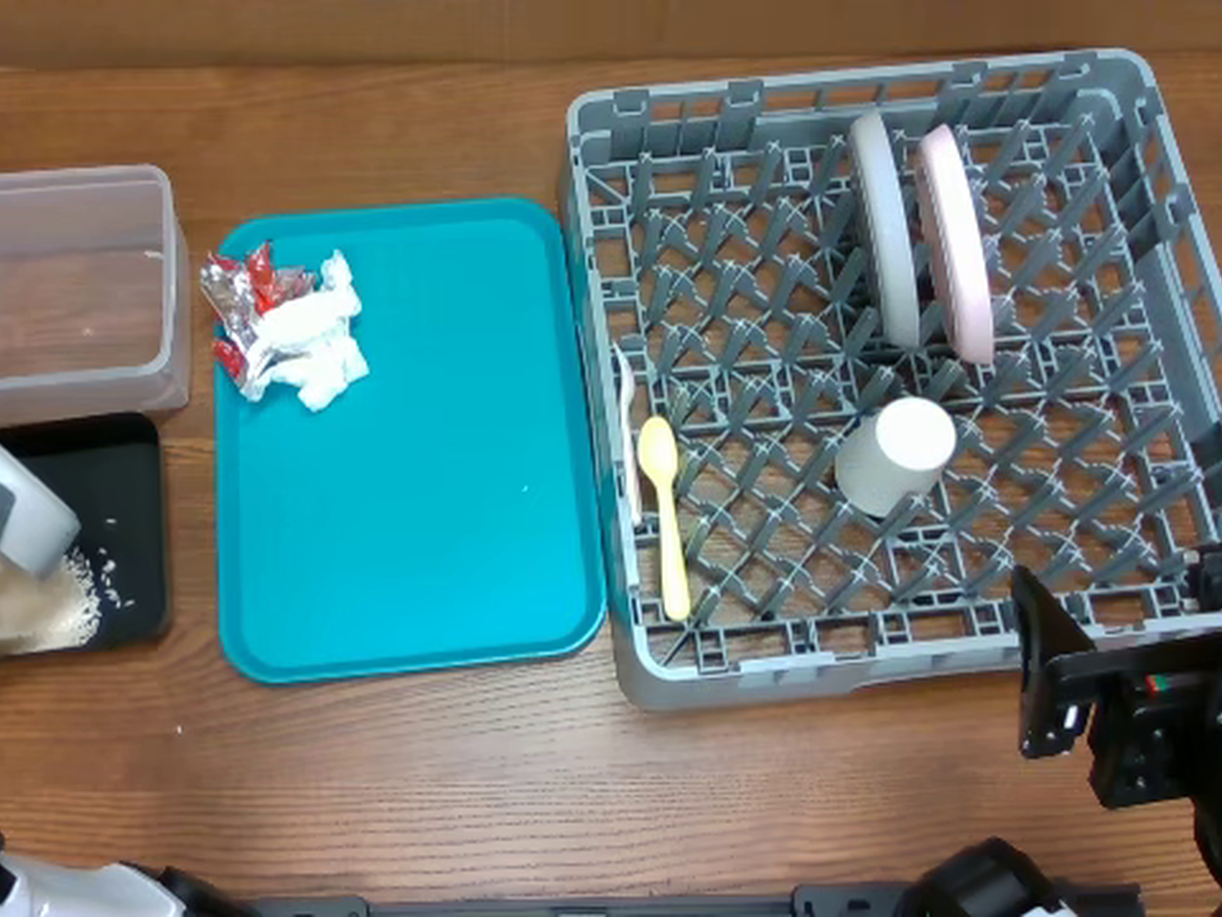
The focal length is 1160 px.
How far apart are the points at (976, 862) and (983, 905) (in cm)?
3.2
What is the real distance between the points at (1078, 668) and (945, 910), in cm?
30.9
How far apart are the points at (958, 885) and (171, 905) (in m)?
0.464
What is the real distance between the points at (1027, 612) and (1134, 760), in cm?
7.2
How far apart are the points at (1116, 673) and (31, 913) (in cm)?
46.9
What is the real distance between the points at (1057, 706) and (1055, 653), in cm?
2.4
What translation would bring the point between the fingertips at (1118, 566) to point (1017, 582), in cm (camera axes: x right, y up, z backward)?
-5.0, -0.6, 1.0
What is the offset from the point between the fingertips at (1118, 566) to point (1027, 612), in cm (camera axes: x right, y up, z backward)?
-5.3, -1.7, 2.8
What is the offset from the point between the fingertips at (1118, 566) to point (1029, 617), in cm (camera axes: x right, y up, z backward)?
-5.8, -1.7, 4.1
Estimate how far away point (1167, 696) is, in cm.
42.3
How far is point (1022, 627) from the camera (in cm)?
50.7
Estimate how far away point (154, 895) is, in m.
0.666
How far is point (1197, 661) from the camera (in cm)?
43.1
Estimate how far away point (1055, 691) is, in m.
0.447
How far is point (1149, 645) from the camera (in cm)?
44.0
